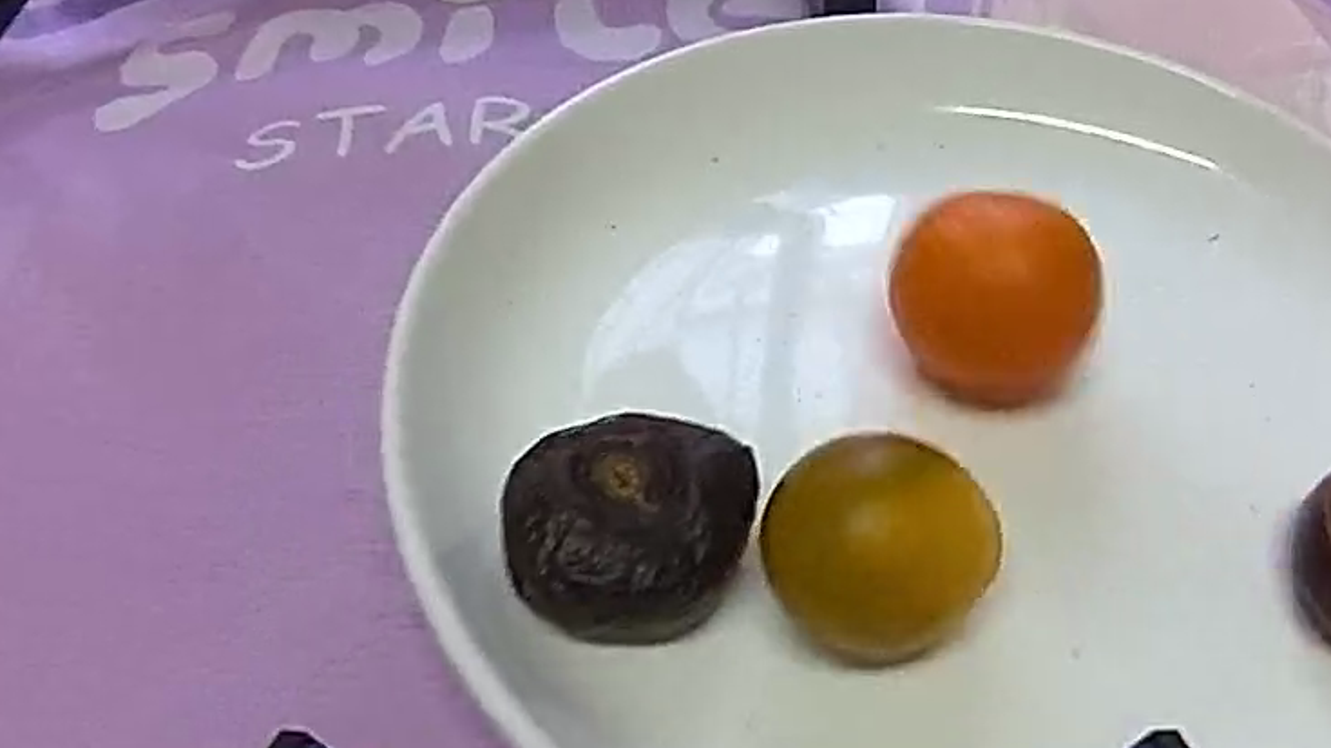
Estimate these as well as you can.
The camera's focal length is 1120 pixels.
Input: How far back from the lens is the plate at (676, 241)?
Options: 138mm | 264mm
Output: 264mm
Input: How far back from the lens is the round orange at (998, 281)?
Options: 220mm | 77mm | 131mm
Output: 220mm
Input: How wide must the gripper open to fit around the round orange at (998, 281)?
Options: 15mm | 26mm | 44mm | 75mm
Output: 44mm
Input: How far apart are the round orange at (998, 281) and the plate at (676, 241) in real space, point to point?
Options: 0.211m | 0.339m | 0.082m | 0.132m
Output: 0.082m
